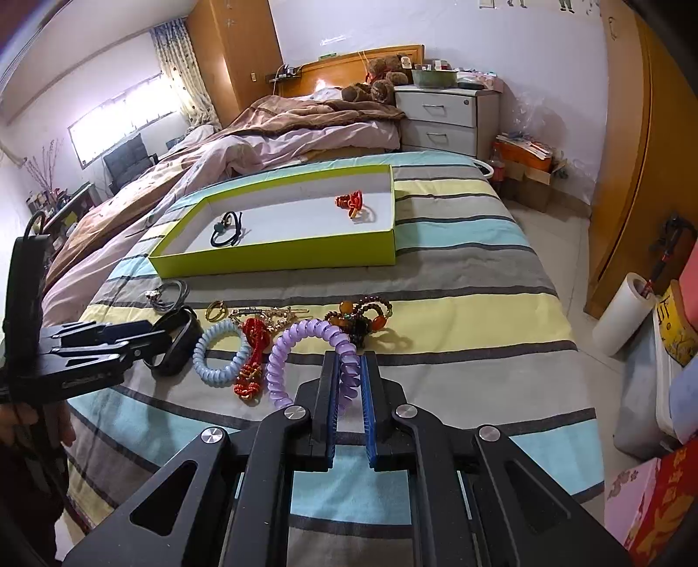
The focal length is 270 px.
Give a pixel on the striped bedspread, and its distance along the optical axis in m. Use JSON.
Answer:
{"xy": [458, 323], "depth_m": 0.169}

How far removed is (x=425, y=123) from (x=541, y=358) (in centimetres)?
120.8

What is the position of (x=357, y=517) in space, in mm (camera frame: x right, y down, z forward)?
(5, 110, 97)

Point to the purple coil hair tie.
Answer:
(306, 345)

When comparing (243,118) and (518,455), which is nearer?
(518,455)

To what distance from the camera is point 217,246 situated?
0.952ft

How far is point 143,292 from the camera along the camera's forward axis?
26.2cm

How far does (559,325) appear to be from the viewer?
0.15m

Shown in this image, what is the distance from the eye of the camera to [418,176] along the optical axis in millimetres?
332

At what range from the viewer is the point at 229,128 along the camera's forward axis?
5.813 feet

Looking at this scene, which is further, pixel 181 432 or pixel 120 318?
pixel 120 318

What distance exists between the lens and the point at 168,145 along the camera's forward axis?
2.05 meters

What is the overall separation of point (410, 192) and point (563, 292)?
0.86m

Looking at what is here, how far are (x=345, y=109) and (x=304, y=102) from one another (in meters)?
0.50

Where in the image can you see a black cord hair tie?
[227,231]

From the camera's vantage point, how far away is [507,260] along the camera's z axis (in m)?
0.20

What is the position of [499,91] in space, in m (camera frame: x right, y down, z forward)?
(0.776, -1.026, 0.908)

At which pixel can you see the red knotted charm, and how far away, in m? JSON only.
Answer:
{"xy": [253, 353], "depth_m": 0.170}

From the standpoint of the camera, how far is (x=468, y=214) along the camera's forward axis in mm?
252

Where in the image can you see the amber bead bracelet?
(362,321)

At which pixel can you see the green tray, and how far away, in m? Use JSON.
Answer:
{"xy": [279, 262], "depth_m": 0.230}

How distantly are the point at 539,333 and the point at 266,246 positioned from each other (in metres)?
0.22

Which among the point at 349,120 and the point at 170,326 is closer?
the point at 170,326
